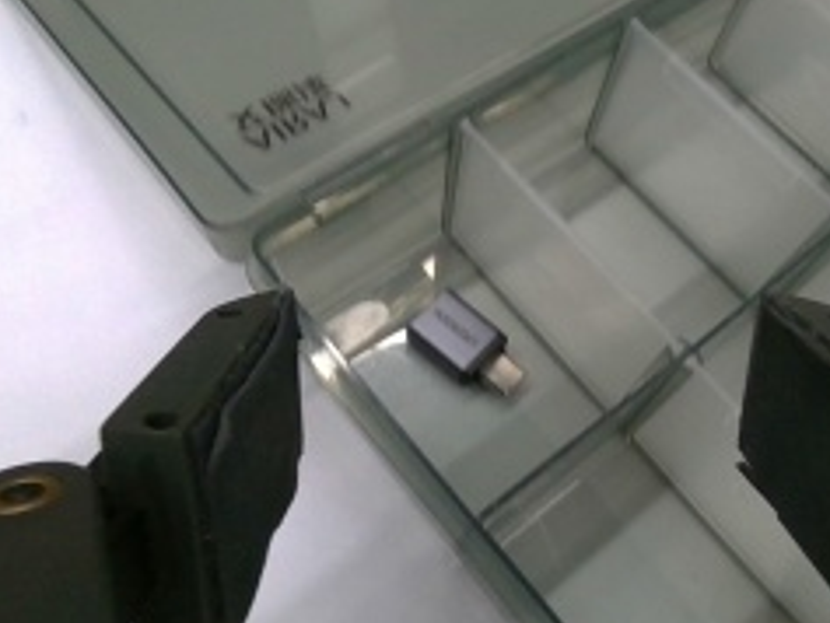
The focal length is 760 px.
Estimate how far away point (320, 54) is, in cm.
20.6
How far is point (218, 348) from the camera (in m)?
0.082
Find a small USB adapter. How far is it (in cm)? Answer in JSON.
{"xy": [457, 337], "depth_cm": 16.8}
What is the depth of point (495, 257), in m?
0.172
